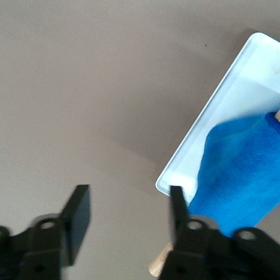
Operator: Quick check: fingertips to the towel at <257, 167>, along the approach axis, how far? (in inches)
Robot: about 2.3 in
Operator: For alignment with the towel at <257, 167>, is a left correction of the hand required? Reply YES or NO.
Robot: NO
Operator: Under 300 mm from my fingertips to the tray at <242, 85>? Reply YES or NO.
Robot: YES
